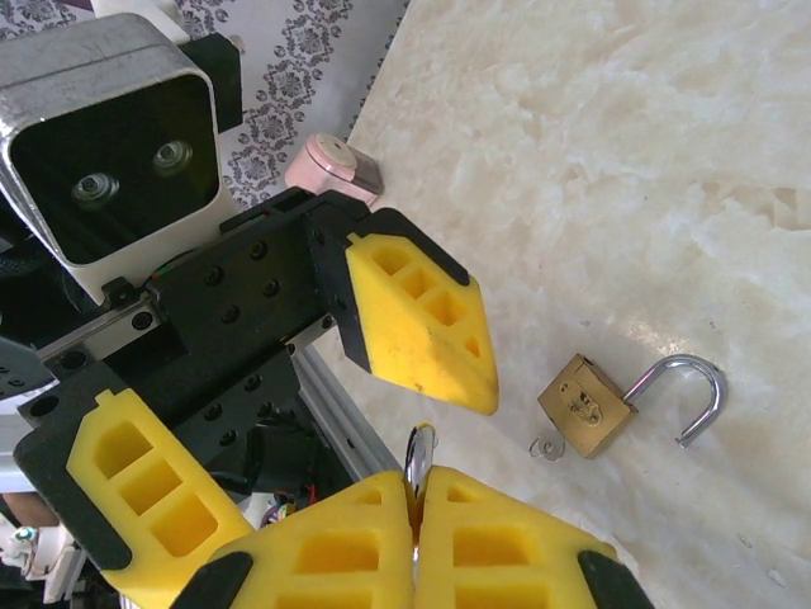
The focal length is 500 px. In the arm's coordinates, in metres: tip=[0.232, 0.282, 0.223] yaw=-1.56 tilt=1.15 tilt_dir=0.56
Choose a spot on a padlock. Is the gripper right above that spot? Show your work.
Padlock: pixel (587, 406)
Going straight down, the gripper lands at: (770, 522)
Gap right in the image ≈ -0.068 m
Gap up in the image ≈ 0.062 m
Image right, in the arm's axes = (cos(yaw), sin(yaw)) = (cos(-1.56), sin(-1.56)) = (0.011, -1.000)
Image up, in the arm's axes = (-sin(yaw), cos(yaw)) = (1.000, 0.011)
Move = gap right × image right + gap up × image up = -0.068 × (0.011, -1.000) + 0.062 × (1.000, 0.011) = (0.061, 0.069) m
Goal = tip + move = (0.232, 0.282) + (0.061, 0.069) = (0.293, 0.351) m
Length of the move = √(0.061² + 0.069²) = 0.092 m
Lined up (within 0.02 m)? 0.092 ≥ 0.02, so no
